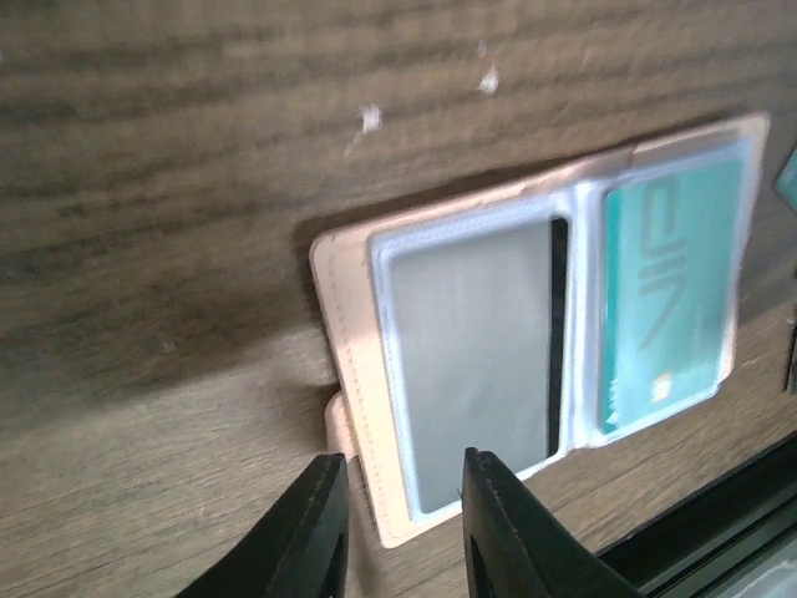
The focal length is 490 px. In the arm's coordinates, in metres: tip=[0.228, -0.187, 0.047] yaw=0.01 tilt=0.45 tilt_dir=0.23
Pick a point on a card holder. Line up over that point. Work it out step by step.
Card holder: at (511, 320)
Where the gripper would land: (347, 397)
Offset right in the picture ≈ 0.048 m
Offset up in the picture ≈ 0.014 m
Picture right, in the arm's axes = (cos(yaw), sin(yaw)) = (cos(0.01), sin(0.01)) = (1.000, 0.010)
Picture up, in the arm's axes = (-sin(yaw), cos(yaw)) = (-0.010, 1.000)
Move = offset right × picture right + offset up × picture up = 0.048 × (1.000, 0.010) + 0.014 × (-0.010, 1.000) = (0.048, 0.014) m
Target = tip + move = (0.228, -0.187) + (0.048, 0.014) = (0.276, -0.173) m
Distance to move = √(0.048² + 0.014²) = 0.050 m
Already lined up (within 0.02 m)? 0.050 ≥ 0.02, so no
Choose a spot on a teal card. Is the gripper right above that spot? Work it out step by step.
Teal card: at (670, 221)
Where the gripper would land: (347, 397)
Offset right in the picture ≈ 0.102 m
Offset up in the picture ≈ 0.038 m
Picture right, in the arm's axes = (cos(yaw), sin(yaw)) = (cos(0.01), sin(0.01)) = (1.000, 0.010)
Picture up, in the arm's axes = (-sin(yaw), cos(yaw)) = (-0.010, 1.000)
Move = offset right × picture right + offset up × picture up = 0.102 × (1.000, 0.010) + 0.038 × (-0.010, 1.000) = (0.102, 0.039) m
Target = tip + move = (0.228, -0.187) + (0.102, 0.039) = (0.330, -0.148) m
Distance to move = √(0.102² + 0.039²) = 0.109 m
Lined up (within 0.02 m)? 0.109 ≥ 0.02, so no
